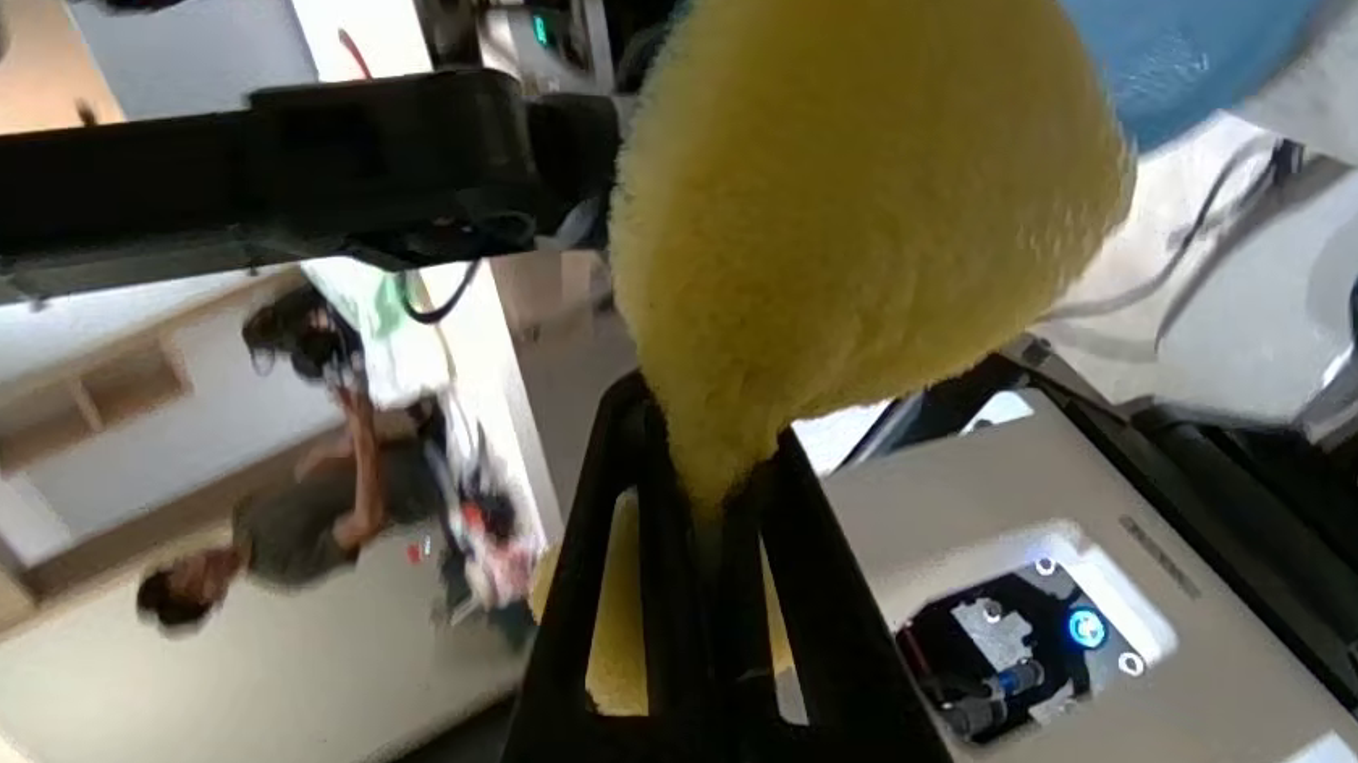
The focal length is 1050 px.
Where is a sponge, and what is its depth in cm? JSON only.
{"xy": [877, 188], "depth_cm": 9.5}
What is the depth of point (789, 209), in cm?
9.4
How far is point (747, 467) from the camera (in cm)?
10.2
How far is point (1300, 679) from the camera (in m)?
0.38
